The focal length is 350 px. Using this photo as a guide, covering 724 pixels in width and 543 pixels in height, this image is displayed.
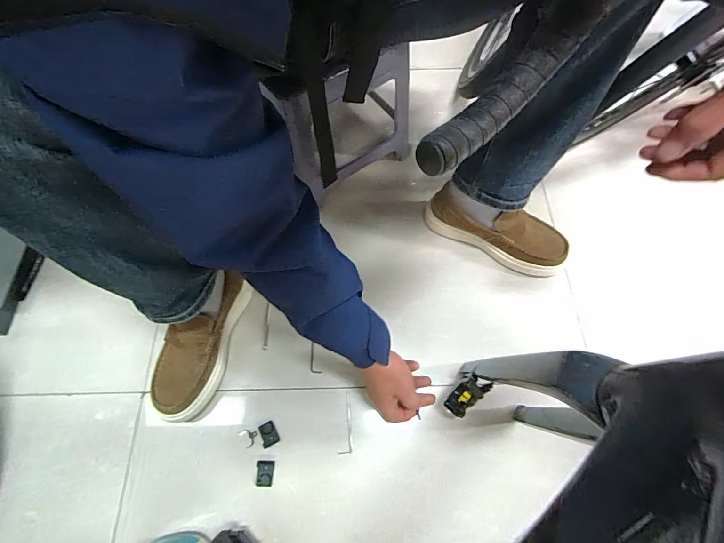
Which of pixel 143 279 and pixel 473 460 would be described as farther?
pixel 473 460

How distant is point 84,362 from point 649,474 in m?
0.769

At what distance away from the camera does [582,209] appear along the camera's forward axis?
141.2cm

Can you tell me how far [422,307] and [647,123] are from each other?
64.6 centimetres

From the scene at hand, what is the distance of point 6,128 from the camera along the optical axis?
210mm

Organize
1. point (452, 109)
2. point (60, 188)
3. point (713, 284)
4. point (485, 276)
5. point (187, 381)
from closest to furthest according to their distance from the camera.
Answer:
1. point (60, 188)
2. point (187, 381)
3. point (485, 276)
4. point (452, 109)
5. point (713, 284)

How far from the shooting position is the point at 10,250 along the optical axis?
0.620 m

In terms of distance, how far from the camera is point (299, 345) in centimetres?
62.8

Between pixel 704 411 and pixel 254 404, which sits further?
pixel 254 404

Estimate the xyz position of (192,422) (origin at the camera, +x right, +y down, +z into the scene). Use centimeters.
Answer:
(-28.0, 24.9, 57.7)

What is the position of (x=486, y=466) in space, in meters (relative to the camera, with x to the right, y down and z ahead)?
(0.196, 0.306, 0.550)

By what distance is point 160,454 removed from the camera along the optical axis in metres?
0.559

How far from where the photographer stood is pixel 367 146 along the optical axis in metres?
0.810

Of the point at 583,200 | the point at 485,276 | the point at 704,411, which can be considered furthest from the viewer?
the point at 583,200

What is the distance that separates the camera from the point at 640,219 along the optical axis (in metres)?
1.270

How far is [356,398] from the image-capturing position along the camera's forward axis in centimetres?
59.2

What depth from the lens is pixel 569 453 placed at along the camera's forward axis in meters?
0.524

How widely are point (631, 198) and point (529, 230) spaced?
0.982 metres

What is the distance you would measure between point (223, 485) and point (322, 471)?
154 millimetres

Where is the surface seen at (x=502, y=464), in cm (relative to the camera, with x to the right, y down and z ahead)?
(22.0, 30.2, 54.8)

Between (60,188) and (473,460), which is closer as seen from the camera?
(60,188)

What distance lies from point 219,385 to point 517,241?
0.574 metres

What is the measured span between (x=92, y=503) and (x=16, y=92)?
59.5 cm
